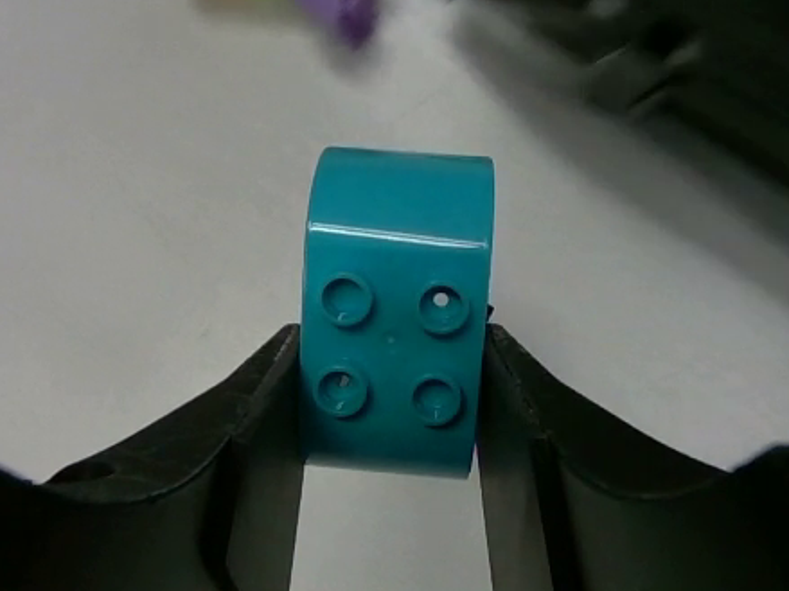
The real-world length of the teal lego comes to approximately 0.055 metres.
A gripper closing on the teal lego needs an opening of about 0.031 metres.
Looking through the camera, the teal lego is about 0.117 metres away.
